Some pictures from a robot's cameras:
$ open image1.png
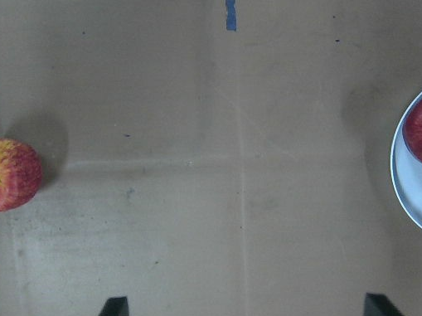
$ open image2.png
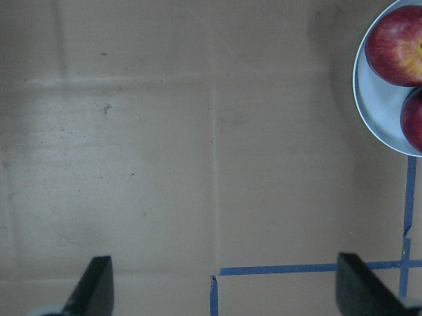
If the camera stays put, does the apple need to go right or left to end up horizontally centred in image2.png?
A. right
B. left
B
